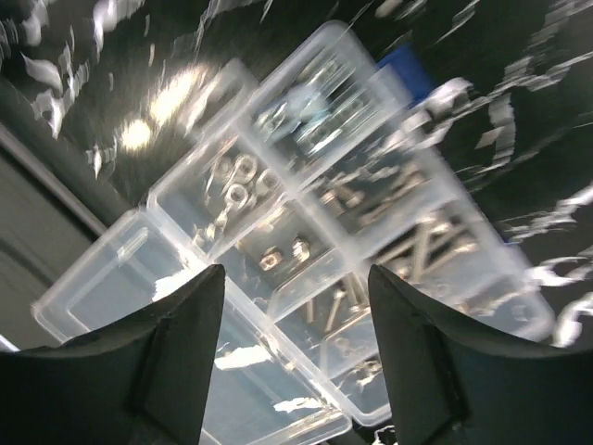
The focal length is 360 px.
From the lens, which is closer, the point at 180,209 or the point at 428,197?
the point at 428,197

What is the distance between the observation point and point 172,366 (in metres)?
0.09

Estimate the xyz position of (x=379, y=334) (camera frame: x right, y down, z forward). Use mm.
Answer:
(29, 39, 133)

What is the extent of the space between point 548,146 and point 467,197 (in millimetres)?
51

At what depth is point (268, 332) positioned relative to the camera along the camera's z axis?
0.22m

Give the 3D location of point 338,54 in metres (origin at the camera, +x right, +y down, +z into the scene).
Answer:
(0.019, -0.086, 0.181)

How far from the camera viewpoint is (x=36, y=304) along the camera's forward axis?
0.870ft

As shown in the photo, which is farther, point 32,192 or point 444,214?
point 32,192

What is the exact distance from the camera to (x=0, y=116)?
22.3 centimetres

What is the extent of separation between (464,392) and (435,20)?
7.34 inches

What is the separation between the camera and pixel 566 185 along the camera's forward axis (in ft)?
0.69

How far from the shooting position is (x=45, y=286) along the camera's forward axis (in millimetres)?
260

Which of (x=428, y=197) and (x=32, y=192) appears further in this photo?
(x=32, y=192)

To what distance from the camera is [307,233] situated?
0.23 m

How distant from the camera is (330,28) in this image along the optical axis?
18.5 centimetres

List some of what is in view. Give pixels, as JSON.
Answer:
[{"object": "containers", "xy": [306, 199]}]

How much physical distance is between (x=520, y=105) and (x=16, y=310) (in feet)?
1.20

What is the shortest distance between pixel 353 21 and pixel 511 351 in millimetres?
181
